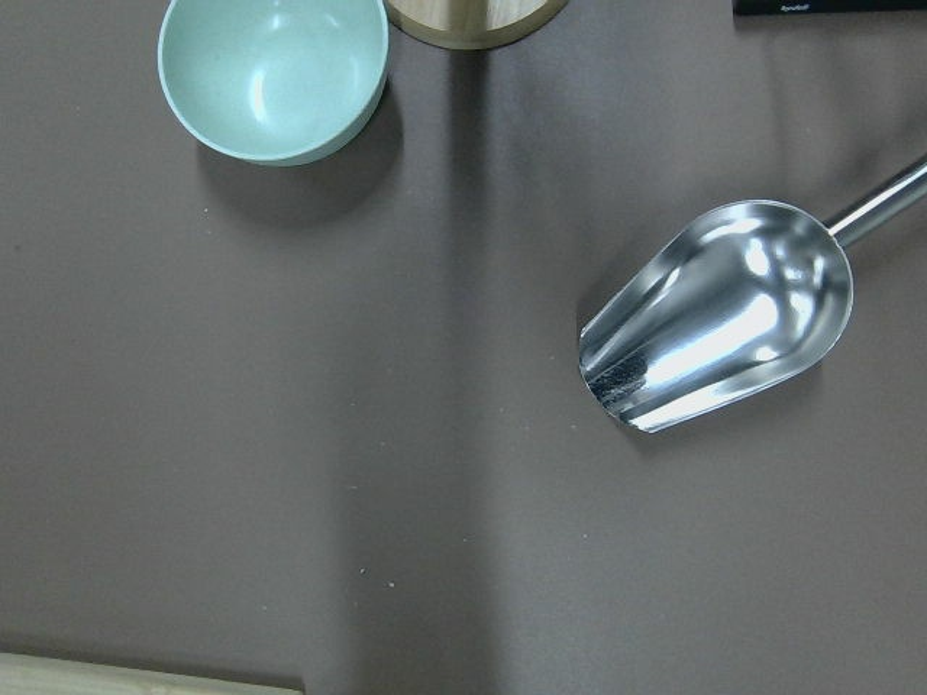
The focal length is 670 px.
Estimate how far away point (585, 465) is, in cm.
39.5
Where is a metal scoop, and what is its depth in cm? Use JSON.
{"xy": [719, 317], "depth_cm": 36.7}
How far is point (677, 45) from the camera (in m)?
0.412
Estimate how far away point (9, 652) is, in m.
0.419
